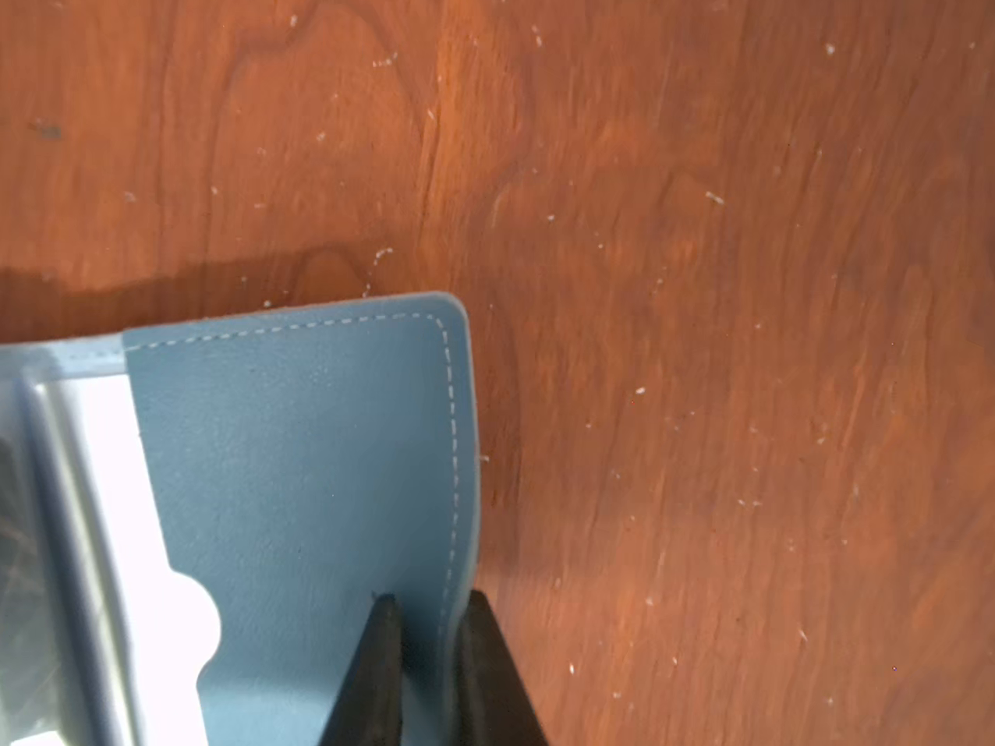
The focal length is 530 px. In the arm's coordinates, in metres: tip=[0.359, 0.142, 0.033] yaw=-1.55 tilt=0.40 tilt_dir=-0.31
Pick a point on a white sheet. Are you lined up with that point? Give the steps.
White sheet: pixel (174, 628)
Where the gripper would land: (423, 623)
Gap right in the image ≈ -0.047 m
Gap up in the image ≈ -0.005 m
Image right, in the arm's axes = (cos(yaw), sin(yaw)) = (cos(-1.55), sin(-1.55)) = (0.021, -1.000)
Image up, in the arm's axes = (-sin(yaw), cos(yaw)) = (1.000, 0.021)
Move = gap right × image right + gap up × image up = -0.047 × (0.021, -1.000) + (-0.005) × (1.000, 0.021) = (-0.006, 0.047) m
Target = tip + move = (0.359, 0.142) + (-0.006, 0.047) = (0.353, 0.189) m
Distance to move = √((-0.006)² + 0.047²) = 0.047 m
Lined up (within 0.02 m)? 0.047 ≥ 0.02, so no
